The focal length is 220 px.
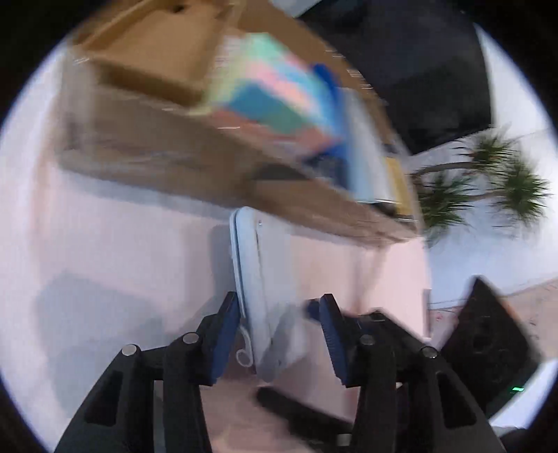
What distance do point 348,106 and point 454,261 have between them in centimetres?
178.2

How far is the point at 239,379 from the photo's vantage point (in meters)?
0.133

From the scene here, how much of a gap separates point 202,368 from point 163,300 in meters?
0.071

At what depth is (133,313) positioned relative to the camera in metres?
0.101

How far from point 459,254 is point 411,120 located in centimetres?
116.5

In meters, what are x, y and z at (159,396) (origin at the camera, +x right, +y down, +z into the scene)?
(-0.073, 0.097, 0.089)

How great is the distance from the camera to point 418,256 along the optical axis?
25.28 inches

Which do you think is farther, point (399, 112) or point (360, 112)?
point (399, 112)

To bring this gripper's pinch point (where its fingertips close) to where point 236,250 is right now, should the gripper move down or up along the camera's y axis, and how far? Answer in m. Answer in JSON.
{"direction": "up", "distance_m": 0.027}

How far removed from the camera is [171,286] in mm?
122

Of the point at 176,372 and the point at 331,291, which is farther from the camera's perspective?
the point at 331,291

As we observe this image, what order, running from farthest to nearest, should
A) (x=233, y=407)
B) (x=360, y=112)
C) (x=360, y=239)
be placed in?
(x=360, y=239), (x=360, y=112), (x=233, y=407)

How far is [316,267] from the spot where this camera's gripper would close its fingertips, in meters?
0.100

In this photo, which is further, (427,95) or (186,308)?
(427,95)

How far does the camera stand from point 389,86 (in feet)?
2.196

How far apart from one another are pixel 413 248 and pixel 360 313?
46.0 centimetres

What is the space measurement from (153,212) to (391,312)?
409mm

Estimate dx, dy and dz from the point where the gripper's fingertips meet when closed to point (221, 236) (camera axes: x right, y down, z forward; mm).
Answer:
(-42, -35, 26)

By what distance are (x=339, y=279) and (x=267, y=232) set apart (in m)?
0.150

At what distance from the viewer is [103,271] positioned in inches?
3.69

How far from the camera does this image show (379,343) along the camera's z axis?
0.220 feet

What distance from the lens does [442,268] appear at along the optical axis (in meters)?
1.389

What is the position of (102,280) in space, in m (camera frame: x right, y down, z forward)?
(-0.104, 0.025, 0.092)

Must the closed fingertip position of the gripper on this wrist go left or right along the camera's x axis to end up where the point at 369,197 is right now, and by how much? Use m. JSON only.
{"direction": "right", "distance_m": 0.083}

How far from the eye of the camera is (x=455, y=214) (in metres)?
1.125

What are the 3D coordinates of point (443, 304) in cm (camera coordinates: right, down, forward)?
(142.6, 58.5, 139.3)

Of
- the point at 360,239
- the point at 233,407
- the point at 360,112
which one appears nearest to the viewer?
the point at 233,407
